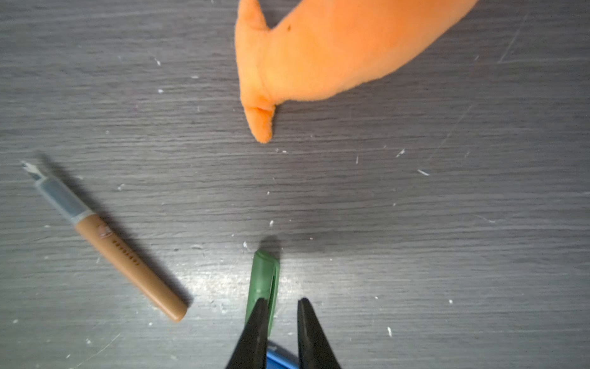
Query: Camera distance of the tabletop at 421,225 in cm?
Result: 13.4 cm
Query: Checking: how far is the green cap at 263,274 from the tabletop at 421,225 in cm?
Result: 10.0 cm
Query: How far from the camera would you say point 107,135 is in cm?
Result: 12.0 cm
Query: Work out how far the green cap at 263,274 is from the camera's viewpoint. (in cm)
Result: 12.4 cm
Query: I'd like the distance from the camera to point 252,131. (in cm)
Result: 11.9 cm
